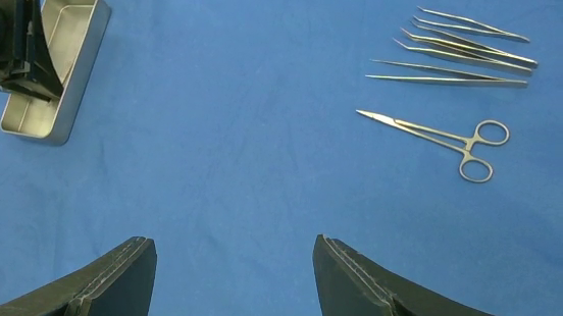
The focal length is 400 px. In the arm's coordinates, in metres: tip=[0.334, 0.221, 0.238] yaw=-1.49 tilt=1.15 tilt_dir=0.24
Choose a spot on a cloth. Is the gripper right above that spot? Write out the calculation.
Cloth: pixel (219, 145)
Where the gripper would land: (316, 272)
Gap right in the picture ≈ -0.094 m
Gap up in the picture ≈ 0.132 m
Picture right, in the arm's axes = (cos(yaw), sin(yaw)) = (cos(-1.49), sin(-1.49)) = (0.081, -0.997)
Picture up, in the arm's axes = (-sin(yaw), cos(yaw)) = (0.997, 0.081)
Move = gap right × picture right + gap up × picture up = -0.094 × (0.081, -0.997) + 0.132 × (0.997, 0.081) = (0.124, 0.104) m
Goal = tip + move = (0.334, 0.221) + (0.124, 0.104) = (0.458, 0.325) m
Distance to move = √(0.124² + 0.104²) = 0.162 m
Lined up (within 0.02 m)? 0.162 ≥ 0.02, so no
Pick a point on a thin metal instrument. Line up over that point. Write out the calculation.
Thin metal instrument: pixel (405, 125)
Where the gripper would land: (316, 272)
Gap right in the picture ≈ 0.087 m
Gap up in the picture ≈ 0.128 m
Picture right, in the arm's axes = (cos(yaw), sin(yaw)) = (cos(-1.49), sin(-1.49)) = (0.081, -0.997)
Picture up, in the arm's axes = (-sin(yaw), cos(yaw)) = (0.997, 0.081)
Move = gap right × picture right + gap up × picture up = 0.087 × (0.081, -0.997) + 0.128 × (0.997, 0.081) = (0.135, -0.076) m
Goal = tip + move = (0.334, 0.221) + (0.135, -0.076) = (0.469, 0.145) m
Distance to move = √(0.135² + (-0.076)²) = 0.155 m
Already lined up (within 0.02 m)? 0.155 ≥ 0.02, so no
